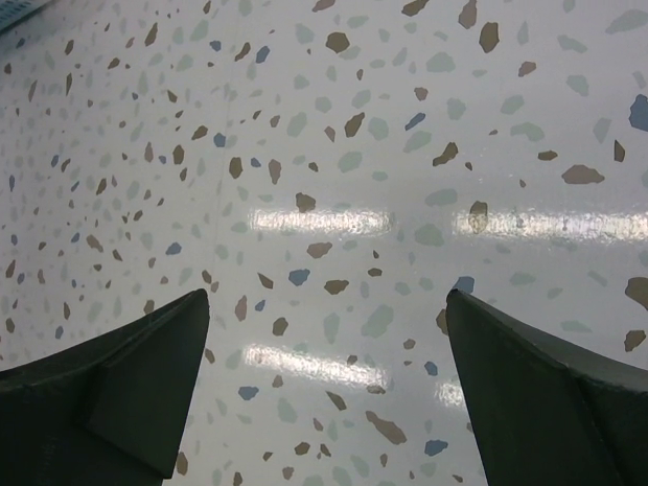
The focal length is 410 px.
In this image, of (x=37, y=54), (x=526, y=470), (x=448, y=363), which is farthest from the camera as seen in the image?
(x=37, y=54)

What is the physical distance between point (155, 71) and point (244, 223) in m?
0.197

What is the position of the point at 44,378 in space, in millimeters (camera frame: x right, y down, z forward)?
(-48, 24, 71)

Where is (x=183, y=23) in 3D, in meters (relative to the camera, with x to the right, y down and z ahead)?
(-0.136, -0.212, 0.399)

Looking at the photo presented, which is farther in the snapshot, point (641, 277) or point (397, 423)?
point (397, 423)

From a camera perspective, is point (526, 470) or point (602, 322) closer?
point (526, 470)

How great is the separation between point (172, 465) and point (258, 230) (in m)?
0.231

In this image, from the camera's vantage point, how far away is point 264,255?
330 mm

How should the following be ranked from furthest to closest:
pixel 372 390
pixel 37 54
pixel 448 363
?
pixel 37 54 > pixel 372 390 > pixel 448 363

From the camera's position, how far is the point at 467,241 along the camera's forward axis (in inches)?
10.25

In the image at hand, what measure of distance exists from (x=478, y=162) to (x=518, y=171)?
0.083 feet

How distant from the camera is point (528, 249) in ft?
0.801

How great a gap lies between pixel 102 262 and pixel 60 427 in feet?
1.294

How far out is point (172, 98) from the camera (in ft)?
1.297

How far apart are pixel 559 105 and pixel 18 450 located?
0.938 feet

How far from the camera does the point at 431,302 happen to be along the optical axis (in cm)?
26.7

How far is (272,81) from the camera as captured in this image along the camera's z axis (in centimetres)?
34.4

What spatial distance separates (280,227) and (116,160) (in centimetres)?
21.7

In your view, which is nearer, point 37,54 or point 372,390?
point 372,390

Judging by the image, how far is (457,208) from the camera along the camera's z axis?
0.266m

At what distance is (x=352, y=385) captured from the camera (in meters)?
0.285

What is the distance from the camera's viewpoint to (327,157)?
313 millimetres

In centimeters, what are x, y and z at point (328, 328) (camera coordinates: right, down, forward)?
(0.3, 6.2, 29.8)
